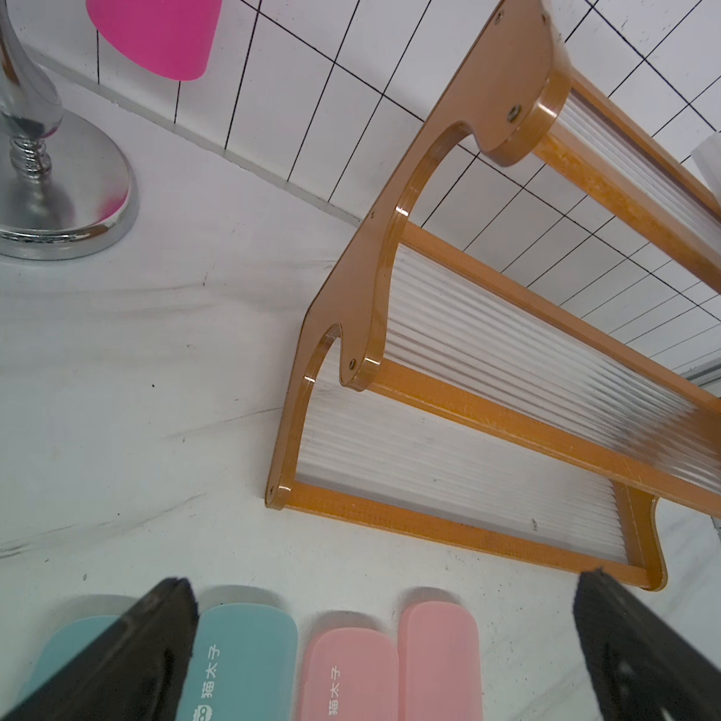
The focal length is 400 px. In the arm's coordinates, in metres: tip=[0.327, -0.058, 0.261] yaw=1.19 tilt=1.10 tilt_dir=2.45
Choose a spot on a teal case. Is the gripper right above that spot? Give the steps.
Teal case: pixel (239, 679)
Spot straight below the gripper: (184, 613)
Error right in the picture ≈ 0.039 m
Error up in the picture ≈ -0.035 m
Picture right, in the arm's axes = (cos(yaw), sin(yaw)) = (cos(1.19), sin(1.19)) = (0.372, 0.928)
Picture up, in the arm's axes = (-sin(yaw), cos(yaw)) = (-0.928, 0.372)
Move = error right × picture right + error up × picture up = 0.039 × (0.372, 0.928) + (-0.035) × (-0.928, 0.372) = (0.047, 0.023) m
Goal = tip + move = (0.327, -0.058) + (0.047, 0.023) = (0.374, -0.035) m
Length of the move = √(0.047² + 0.023²) = 0.052 m
Lined up (within 0.02 m)? 0.052 ≥ 0.02, so no
